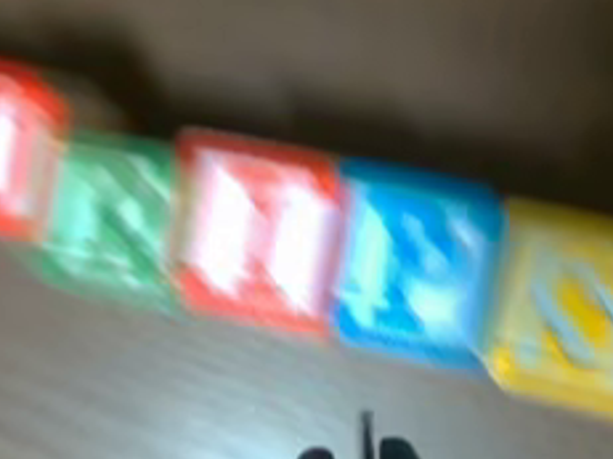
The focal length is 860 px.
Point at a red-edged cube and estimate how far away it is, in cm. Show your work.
Location: (266, 208)
Edges: (238, 320), (267, 144)
Span in the image = √((267 − 238)² + (320 − 144)²) = 178 px
Physical span ≈ 3.3 cm
Distance from the camera = focal length × physical span ÷ span in the image = 860 × 3.3 ÷ 178 = 15.9 cm
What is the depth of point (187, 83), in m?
0.193
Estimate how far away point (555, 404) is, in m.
0.181
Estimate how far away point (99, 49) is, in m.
0.197
